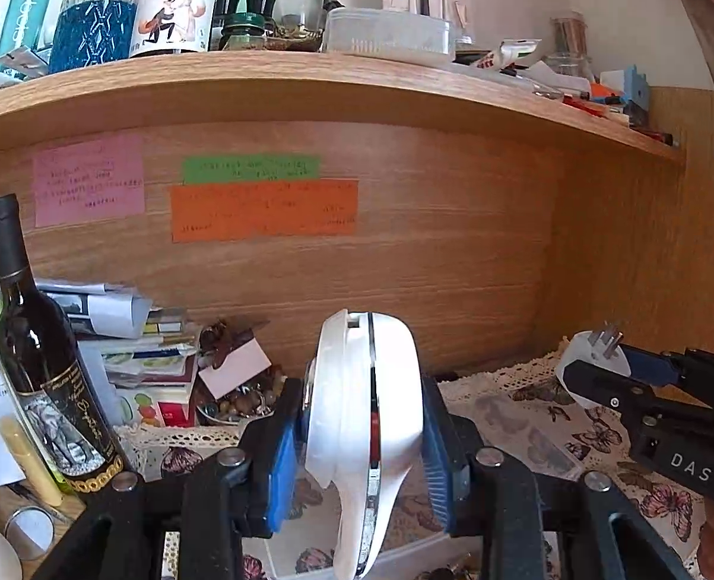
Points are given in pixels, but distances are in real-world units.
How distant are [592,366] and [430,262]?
31.3cm

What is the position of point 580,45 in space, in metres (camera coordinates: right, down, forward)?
(0.294, -0.326, 0.333)

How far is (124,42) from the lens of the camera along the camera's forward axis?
0.468 ft

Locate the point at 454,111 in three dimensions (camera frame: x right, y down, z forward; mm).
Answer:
(71, -131, 238)

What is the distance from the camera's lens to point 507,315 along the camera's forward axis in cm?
53.5

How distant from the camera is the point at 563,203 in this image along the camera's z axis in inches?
18.48

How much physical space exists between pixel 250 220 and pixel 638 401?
0.372 m

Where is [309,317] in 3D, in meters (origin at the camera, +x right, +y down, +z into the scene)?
(-0.057, 0.034, 0.438)

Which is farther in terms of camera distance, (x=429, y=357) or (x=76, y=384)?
(x=429, y=357)

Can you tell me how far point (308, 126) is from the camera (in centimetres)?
35.5

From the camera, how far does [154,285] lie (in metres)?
0.366

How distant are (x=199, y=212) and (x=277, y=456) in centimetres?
33.7

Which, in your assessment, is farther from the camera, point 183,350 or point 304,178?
point 304,178

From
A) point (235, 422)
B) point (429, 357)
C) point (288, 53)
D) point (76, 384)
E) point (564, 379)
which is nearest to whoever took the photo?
point (288, 53)

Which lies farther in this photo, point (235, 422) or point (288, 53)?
point (235, 422)

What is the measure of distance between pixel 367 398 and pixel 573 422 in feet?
1.346

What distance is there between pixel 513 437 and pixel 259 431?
1.220ft

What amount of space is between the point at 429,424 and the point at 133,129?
1.248 ft

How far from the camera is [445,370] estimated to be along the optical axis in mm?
532

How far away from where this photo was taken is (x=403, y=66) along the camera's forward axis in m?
0.160

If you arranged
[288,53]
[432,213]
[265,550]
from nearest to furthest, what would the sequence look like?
1. [288,53]
2. [265,550]
3. [432,213]

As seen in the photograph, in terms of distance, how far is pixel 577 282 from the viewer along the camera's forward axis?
0.458m

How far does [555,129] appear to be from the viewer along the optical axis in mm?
241
